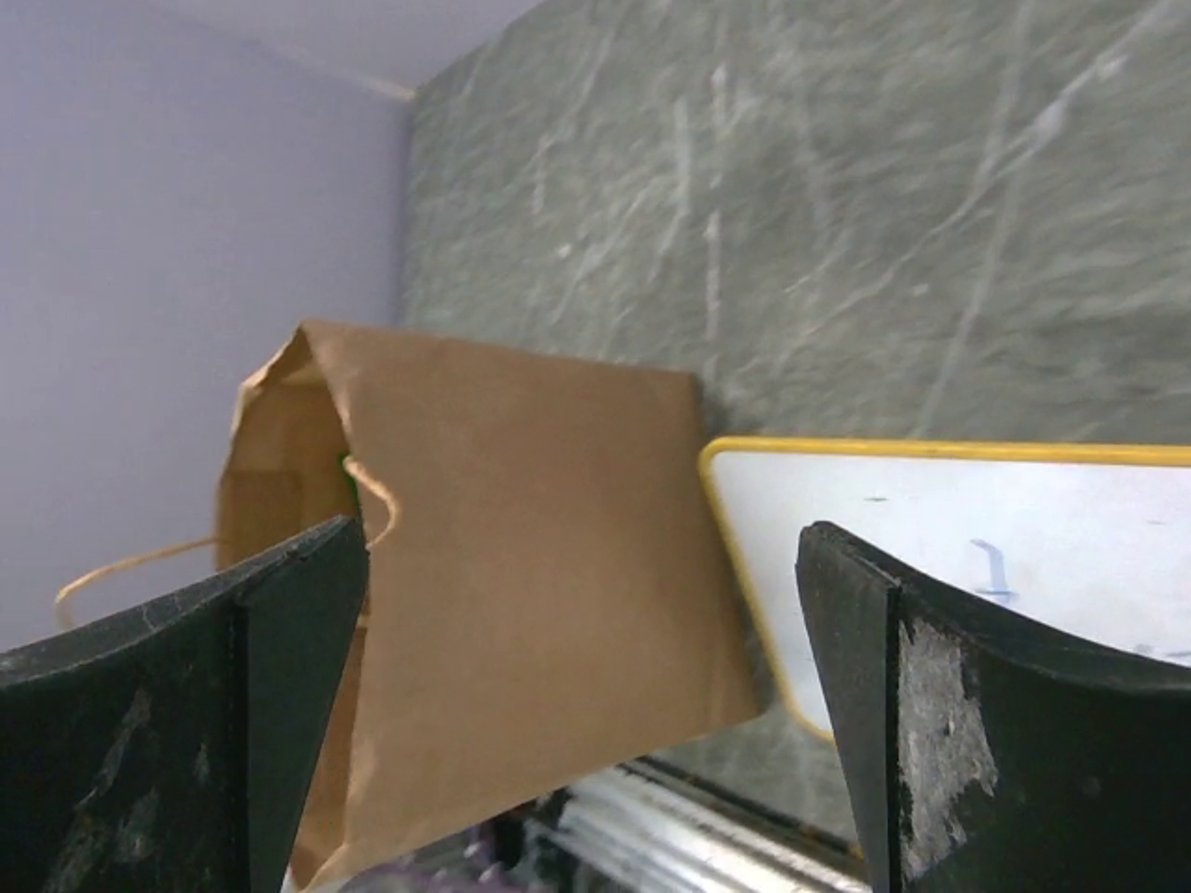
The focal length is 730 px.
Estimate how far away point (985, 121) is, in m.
0.42
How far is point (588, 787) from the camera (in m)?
0.64
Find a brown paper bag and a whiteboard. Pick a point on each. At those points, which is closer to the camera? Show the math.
Brown paper bag: at (548, 637), depth ≈ 36.8 cm
Whiteboard: at (1069, 534), depth ≈ 27.4 cm
Depths: 27.4 < 36.8
Answer: whiteboard
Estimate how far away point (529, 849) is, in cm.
69.0
